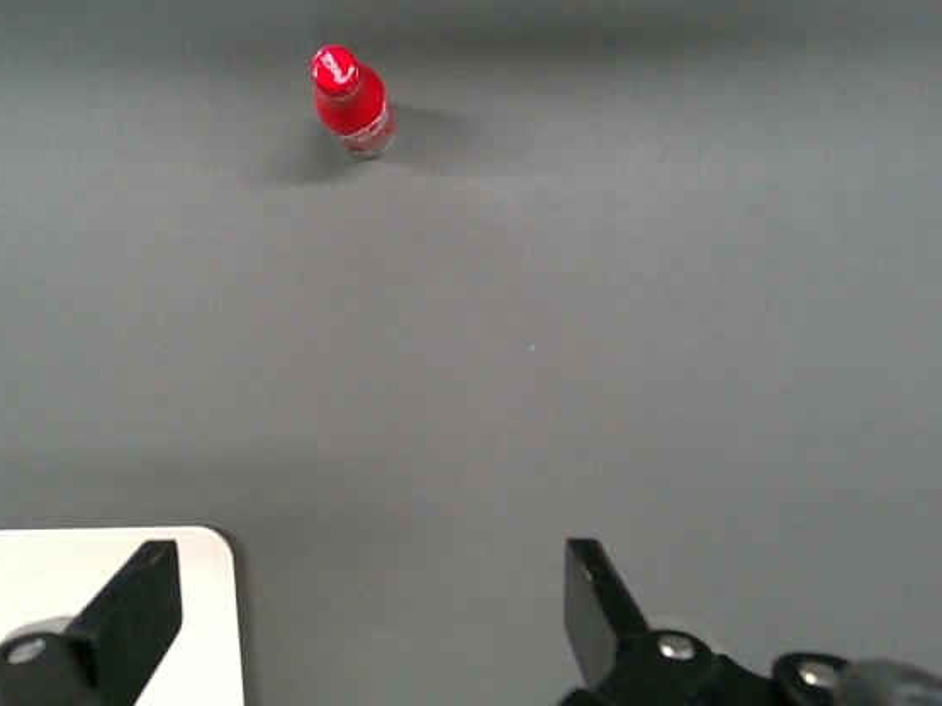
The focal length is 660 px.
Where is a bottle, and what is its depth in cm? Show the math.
Position in the image: (352, 95)
Opposite edges: (325, 124), (377, 77)
Span in pixels = sqrt((377 - 325)**2 + (124 - 77)**2) = 70 px
Actual span ~ 5.0 cm
Depth = focal length * actual span / span in pixels = 660 * 5.0 / 70 = 47.1 cm
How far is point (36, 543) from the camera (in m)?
0.613
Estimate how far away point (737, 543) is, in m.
0.603
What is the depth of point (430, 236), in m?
0.583
